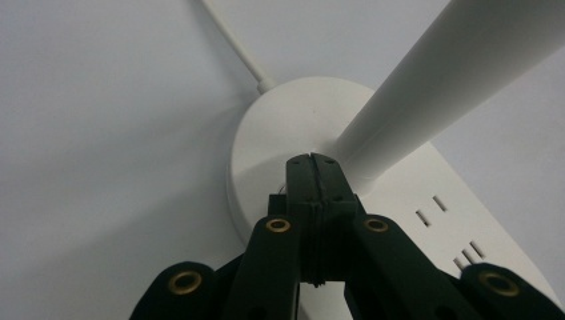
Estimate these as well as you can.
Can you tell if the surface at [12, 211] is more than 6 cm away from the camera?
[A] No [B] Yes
[B] Yes
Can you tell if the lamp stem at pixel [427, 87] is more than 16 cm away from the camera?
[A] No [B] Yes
[A] No
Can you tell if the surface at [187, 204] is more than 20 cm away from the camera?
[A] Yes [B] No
[B] No
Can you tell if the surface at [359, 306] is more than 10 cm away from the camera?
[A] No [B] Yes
[A] No
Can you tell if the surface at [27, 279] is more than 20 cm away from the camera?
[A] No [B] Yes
[A] No
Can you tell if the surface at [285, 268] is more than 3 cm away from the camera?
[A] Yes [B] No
[A] Yes
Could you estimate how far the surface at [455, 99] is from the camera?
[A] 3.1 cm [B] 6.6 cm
[B] 6.6 cm
